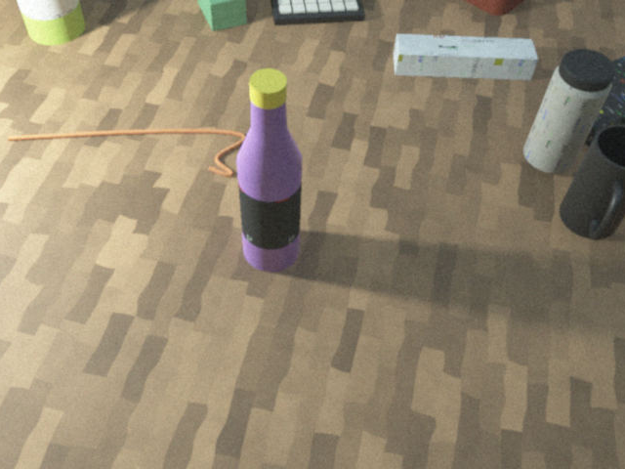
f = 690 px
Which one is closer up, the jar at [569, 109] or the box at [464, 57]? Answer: the jar
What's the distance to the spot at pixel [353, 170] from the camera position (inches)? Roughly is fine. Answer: 32 inches
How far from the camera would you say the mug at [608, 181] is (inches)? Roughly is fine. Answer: 27 inches
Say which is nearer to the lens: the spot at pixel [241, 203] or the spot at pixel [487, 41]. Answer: the spot at pixel [241, 203]
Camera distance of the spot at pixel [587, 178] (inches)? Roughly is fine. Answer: 28 inches
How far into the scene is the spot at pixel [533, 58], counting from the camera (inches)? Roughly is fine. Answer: 35 inches
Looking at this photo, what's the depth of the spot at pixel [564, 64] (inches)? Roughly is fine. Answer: 28 inches
